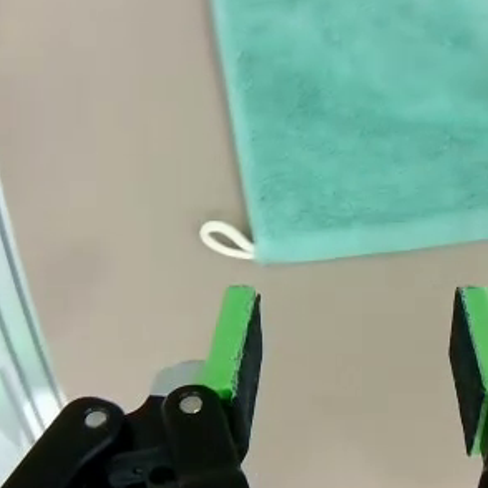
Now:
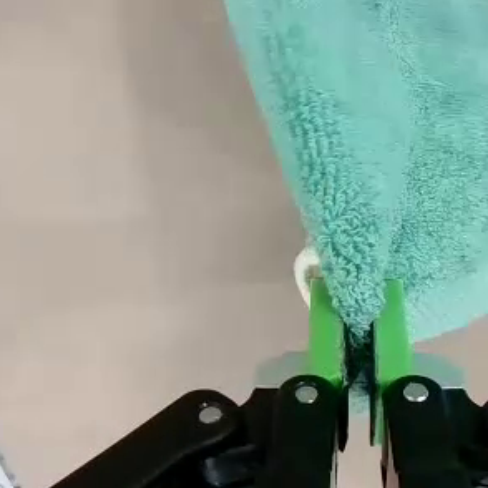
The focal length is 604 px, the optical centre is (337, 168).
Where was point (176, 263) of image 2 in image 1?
[223, 259]
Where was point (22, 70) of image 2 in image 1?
[114, 137]
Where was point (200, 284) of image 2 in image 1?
[240, 273]
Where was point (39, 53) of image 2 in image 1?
[125, 125]
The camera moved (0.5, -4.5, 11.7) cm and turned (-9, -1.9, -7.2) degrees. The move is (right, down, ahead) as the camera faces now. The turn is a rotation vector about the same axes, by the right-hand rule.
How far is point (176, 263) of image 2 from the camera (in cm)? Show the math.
Match in image 1: (223, 259)
Lens distortion: too large to triangulate
Depth ≈ 22.3 cm
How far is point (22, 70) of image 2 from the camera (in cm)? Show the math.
Match in image 1: (114, 137)
Lens distortion: too large to triangulate
Depth ≈ 18.7 cm
